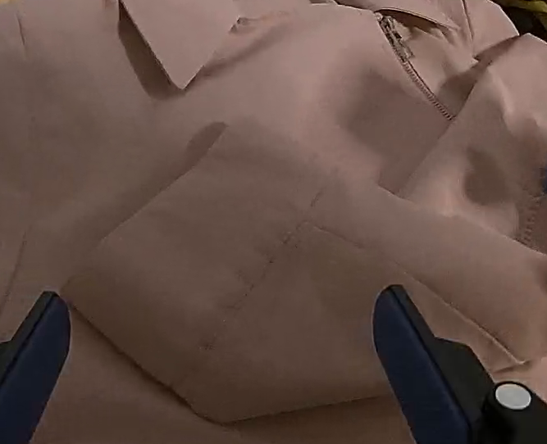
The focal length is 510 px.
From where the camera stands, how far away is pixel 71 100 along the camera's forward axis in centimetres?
18.0

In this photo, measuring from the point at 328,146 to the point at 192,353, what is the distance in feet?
0.417

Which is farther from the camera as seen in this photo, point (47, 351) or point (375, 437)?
point (375, 437)

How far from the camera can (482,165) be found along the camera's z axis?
259 millimetres

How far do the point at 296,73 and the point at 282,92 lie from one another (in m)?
0.021

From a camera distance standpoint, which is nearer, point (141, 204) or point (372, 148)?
point (141, 204)

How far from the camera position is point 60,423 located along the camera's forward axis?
0.125m

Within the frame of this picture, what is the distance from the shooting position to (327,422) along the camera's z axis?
0.158 m

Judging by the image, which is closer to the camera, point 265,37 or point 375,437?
point 375,437

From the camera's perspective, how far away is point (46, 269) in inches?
5.87

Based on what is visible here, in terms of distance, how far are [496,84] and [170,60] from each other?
212 millimetres

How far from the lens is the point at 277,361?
14.3 centimetres

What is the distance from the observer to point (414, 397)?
0.302 feet

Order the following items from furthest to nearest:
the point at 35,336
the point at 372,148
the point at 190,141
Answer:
the point at 372,148
the point at 190,141
the point at 35,336

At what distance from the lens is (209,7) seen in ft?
0.838

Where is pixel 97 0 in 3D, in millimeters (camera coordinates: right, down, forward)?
(-89, -113, 228)

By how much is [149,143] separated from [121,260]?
5.5cm

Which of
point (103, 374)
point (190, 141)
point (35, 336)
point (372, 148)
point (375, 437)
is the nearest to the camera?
point (35, 336)

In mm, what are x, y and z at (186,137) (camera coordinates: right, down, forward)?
(-34, -33, 194)

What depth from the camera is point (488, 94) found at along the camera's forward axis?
11.50 inches

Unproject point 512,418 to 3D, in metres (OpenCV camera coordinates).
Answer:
(0.040, 0.033, 0.072)

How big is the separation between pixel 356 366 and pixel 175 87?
145mm

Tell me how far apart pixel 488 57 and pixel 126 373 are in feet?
1.059
